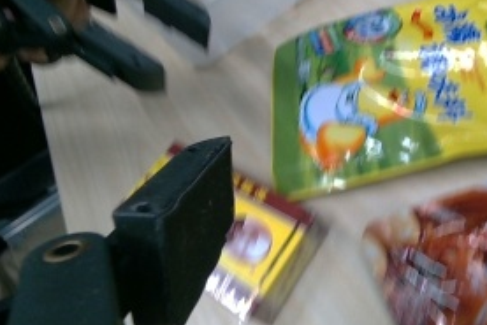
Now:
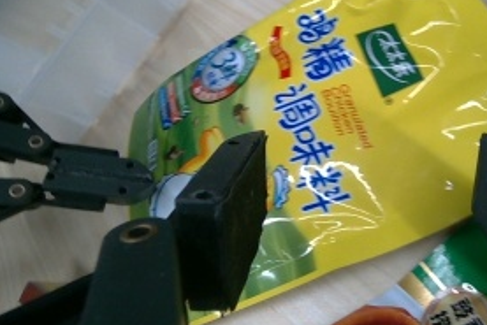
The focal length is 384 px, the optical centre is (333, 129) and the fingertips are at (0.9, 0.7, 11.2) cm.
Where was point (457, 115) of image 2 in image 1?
out of view
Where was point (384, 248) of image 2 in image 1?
out of view
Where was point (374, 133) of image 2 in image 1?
out of view
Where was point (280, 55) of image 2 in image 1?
[423, 24]
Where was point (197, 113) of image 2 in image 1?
[351, 48]
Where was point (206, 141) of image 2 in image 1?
[359, 65]
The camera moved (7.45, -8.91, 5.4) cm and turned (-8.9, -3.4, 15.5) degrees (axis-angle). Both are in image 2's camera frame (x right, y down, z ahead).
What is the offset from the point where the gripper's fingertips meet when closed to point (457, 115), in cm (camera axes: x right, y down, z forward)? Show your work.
In image 1: out of view, so can't triangulate
Estimated depth ≈ 14.2 cm
Right of the camera = (x - centre x) * depth / focal length = (457 - 333) * 14.2 / 384 = 4.6 cm
Down from the camera = (y - centre y) * depth / focal length = (115 - 129) * 14.2 / 384 = -0.5 cm
From the fingertips = (right, down, depth) - fingertips = (4.6, -0.5, 14.2) - (0.9, 0.7, 11.2) = (3.7, -1.2, 3.0) cm
Between the fingers? no
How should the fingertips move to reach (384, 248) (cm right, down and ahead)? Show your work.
In image 1: out of view, so can't triangulate
Estimated depth ≈ 13.8 cm
Right of the camera = (x - centre x) * depth / focal length = (384 - 333) * 13.8 / 384 = 1.8 cm
Down from the camera = (y - centre y) * depth / focal length = (248 - 129) * 13.8 / 384 = 4.3 cm
From the fingertips = (right, down, depth) - fingertips = (1.8, 4.3, 13.8) - (0.9, 0.7, 11.2) = (0.9, 3.6, 2.6) cm
Between the fingers? no
